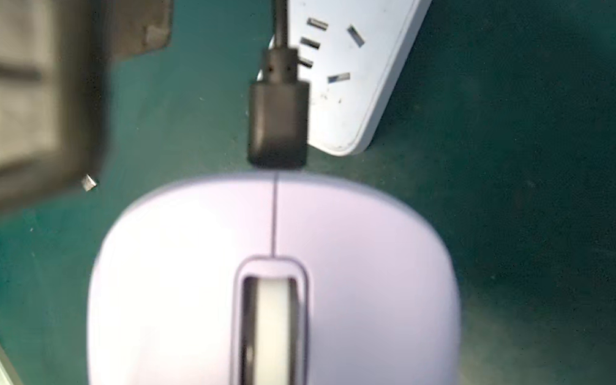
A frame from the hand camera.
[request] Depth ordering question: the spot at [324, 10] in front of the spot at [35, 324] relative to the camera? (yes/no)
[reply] Yes
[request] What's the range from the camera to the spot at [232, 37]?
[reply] Somewhere near 0.183 m.
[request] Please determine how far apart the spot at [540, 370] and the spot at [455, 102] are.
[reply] roughly 0.089 m
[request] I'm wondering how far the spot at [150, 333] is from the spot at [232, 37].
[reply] About 0.151 m.
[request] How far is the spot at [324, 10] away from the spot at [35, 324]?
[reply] The distance is about 0.231 m.
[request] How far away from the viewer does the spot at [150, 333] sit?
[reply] I'd say 0.059 m.
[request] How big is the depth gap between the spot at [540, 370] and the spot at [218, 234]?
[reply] It's 0.089 m farther away.
